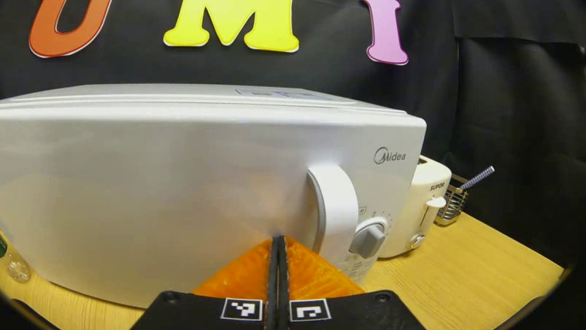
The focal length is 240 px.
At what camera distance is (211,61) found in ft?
1.508

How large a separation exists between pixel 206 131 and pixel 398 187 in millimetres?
136

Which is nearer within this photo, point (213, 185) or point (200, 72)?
point (213, 185)

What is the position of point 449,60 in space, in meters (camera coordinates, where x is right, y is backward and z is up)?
(0.626, -0.674, 0.436)

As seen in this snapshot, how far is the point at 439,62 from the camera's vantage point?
666mm

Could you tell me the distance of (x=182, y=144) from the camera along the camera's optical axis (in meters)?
0.099

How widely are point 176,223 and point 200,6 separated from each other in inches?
21.93

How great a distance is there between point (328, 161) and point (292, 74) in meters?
0.476

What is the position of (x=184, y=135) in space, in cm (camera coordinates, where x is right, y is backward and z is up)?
(-4.9, -9.7, 1.4)

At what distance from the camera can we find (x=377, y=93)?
2.040 feet

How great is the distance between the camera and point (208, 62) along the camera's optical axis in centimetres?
45.6

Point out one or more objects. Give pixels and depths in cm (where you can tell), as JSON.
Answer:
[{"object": "counter", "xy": [461, 265]}, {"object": "dial", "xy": [368, 239], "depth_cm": 16.0}]

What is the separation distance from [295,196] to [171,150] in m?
0.071

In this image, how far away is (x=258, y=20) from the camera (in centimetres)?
46.1

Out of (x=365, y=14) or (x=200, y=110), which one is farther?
(x=365, y=14)

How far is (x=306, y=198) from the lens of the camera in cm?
13.3

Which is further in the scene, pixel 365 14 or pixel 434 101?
pixel 434 101

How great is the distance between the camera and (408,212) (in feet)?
0.846
